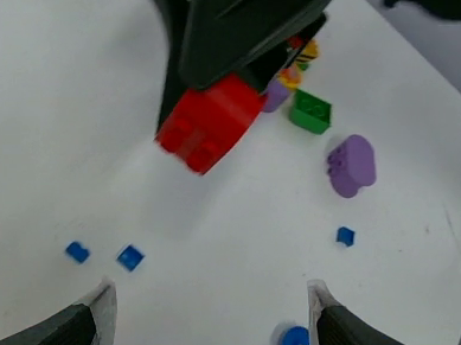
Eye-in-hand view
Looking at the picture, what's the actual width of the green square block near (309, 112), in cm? 4.8 cm
